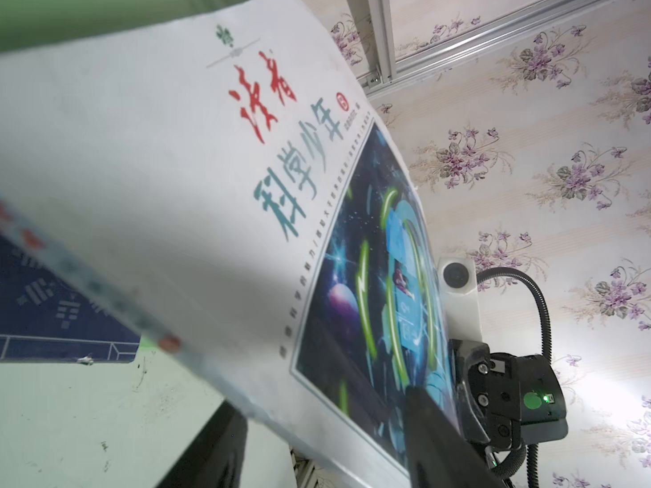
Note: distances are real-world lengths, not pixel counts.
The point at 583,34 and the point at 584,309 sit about fifty centimetres from each other.
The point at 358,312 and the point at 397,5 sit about fifty-six centimetres from each other.
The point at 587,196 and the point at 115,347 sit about seventy-six centimetres from each other.
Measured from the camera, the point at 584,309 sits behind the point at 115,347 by thirty-nine centimetres.
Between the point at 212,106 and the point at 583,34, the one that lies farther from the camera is the point at 583,34.
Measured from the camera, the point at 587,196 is fifty-seven centimetres away.
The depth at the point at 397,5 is forty-nine centimetres.
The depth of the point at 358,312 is twelve centimetres.
